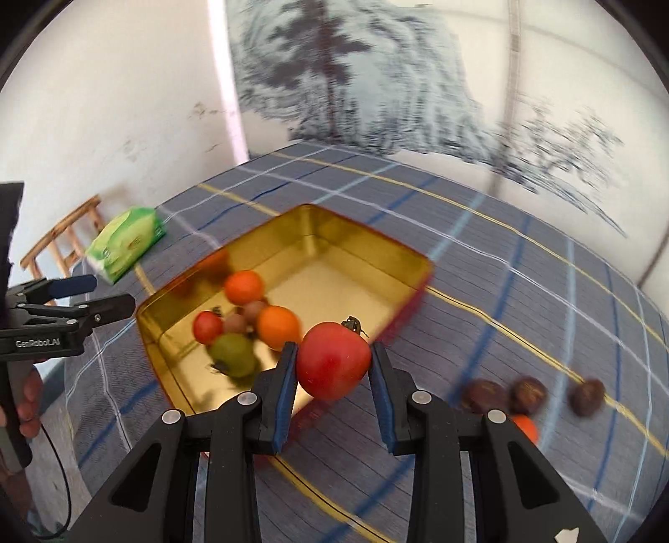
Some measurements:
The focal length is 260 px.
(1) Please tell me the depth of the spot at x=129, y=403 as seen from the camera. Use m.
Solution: 0.169
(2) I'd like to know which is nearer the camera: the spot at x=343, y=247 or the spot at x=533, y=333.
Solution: spot at x=533, y=333
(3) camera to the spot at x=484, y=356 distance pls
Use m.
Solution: 0.199
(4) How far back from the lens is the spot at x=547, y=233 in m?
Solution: 0.338
